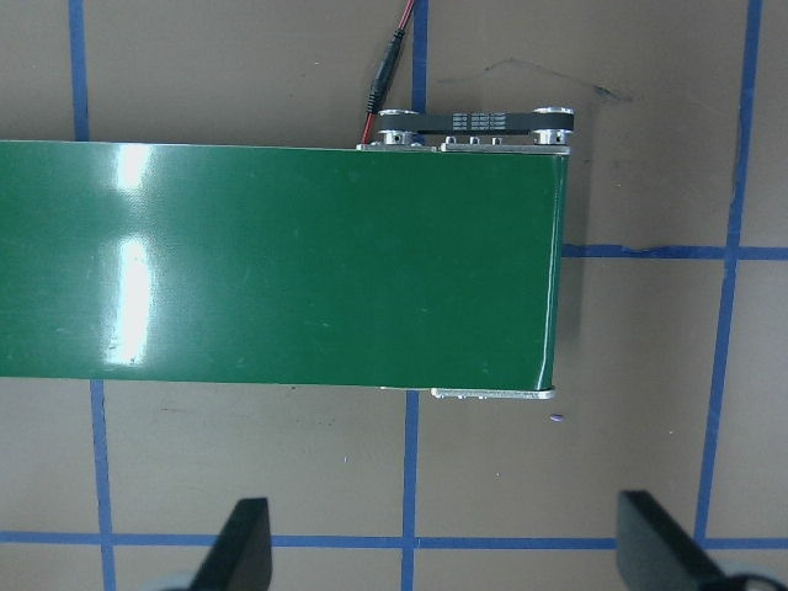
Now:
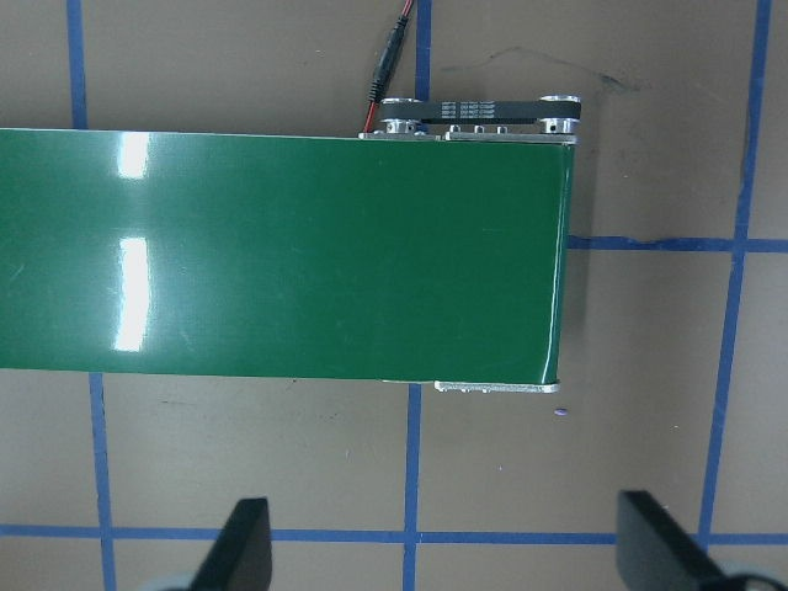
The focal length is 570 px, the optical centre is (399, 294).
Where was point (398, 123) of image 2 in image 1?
[395, 134]
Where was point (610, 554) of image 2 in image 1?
[607, 558]
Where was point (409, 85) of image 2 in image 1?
[406, 97]
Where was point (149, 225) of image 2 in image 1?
[149, 235]
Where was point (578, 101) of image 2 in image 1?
[571, 113]
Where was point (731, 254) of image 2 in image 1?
[724, 261]
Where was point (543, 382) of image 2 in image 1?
[539, 388]
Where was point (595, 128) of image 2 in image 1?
[588, 139]
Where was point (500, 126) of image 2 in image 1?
[495, 137]
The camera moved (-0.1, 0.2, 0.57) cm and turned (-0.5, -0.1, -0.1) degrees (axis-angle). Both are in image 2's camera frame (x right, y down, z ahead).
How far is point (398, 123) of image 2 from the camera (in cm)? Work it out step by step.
Match in image 1: (395, 134)
Lens distortion: small
Without the rotation = (395, 134) rotated by (0.5, 0.1, 0.1) degrees = (396, 129)
Parallax in y = 129 - 123 = 6 px, too small to triangulate
Depth by eye ≈ 36.3 cm
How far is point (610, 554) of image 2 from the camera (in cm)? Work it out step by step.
Match in image 1: (607, 558)
Lens distortion: small
Without the rotation = (607, 558) rotated by (0.5, 0.1, 0.1) degrees = (607, 553)
Parallax in x = 607 - 610 = -3 px, too small to triangulate
Depth by eye ≈ 46.5 cm
